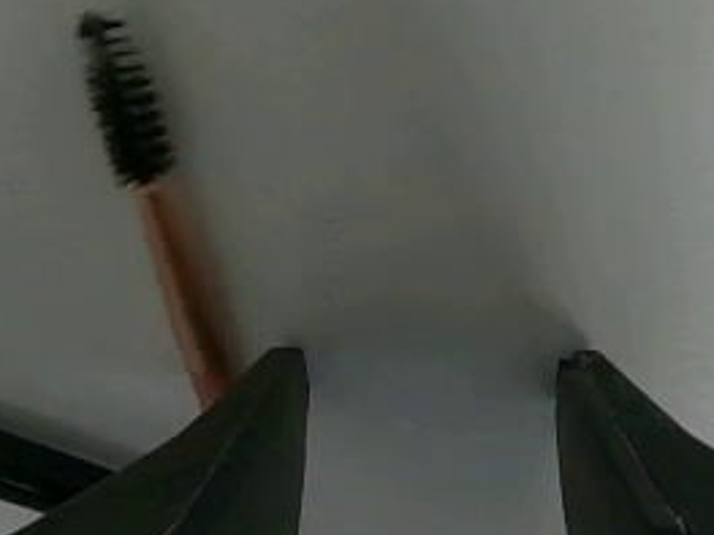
Which is farther out, pixel (677, 202) or pixel (142, 446)?

Pixel (142, 446)

Which would the camera see as farther away: pixel (555, 324) or pixel (598, 50)?

Pixel (555, 324)

Is pixel (202, 137) further back in the scene than pixel (500, 403)? Return a boolean.

False

Camera distance of pixel (441, 392)?

0.153 m

